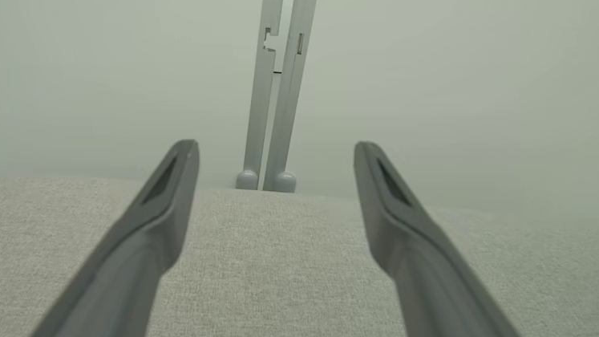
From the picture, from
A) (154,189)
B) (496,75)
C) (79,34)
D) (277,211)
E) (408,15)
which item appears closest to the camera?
(154,189)

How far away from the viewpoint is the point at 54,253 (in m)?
0.29

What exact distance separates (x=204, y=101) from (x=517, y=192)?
66.9 centimetres

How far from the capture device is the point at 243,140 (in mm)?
705

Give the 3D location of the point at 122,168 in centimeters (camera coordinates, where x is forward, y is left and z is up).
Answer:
(68.7, 32.2, -0.1)

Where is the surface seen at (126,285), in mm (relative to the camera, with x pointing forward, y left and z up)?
(67, 30, -20)

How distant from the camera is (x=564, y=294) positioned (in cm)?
36.3

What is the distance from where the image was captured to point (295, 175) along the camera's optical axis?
767 millimetres

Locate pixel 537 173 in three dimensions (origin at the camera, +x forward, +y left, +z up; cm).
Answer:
(84.4, -48.4, -0.8)

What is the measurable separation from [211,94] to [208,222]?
34.3cm

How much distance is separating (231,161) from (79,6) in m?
0.36

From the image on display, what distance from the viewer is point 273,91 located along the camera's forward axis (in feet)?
2.25

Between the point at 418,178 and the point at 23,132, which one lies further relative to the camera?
the point at 418,178

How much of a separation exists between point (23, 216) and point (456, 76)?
0.68 m

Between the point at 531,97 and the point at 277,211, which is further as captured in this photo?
the point at 531,97

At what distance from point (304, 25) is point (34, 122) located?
48.6 centimetres

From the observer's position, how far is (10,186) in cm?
37.3

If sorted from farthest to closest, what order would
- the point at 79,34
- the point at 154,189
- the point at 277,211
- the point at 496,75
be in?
the point at 496,75
the point at 79,34
the point at 277,211
the point at 154,189

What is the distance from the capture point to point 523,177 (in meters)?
0.84

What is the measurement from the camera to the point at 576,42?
71.8 cm

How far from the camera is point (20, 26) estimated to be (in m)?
0.54

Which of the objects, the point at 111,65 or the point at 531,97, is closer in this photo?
the point at 111,65

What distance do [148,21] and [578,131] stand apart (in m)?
0.83
